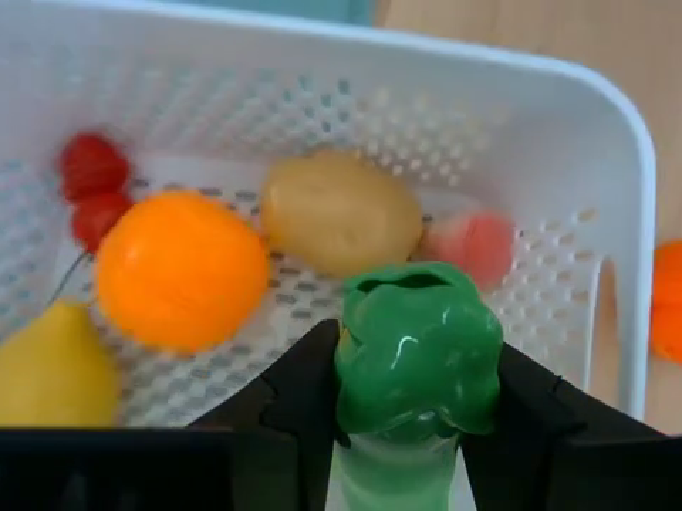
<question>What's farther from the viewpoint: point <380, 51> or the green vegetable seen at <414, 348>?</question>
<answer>point <380, 51></answer>
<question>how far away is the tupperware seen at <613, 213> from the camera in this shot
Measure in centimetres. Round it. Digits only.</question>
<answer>11</answer>
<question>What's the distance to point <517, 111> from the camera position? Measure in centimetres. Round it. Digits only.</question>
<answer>12</answer>
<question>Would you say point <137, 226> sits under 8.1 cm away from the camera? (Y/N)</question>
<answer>N</answer>
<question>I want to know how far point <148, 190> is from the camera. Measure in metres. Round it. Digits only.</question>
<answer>0.19</answer>
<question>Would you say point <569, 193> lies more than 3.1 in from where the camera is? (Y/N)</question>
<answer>Y</answer>
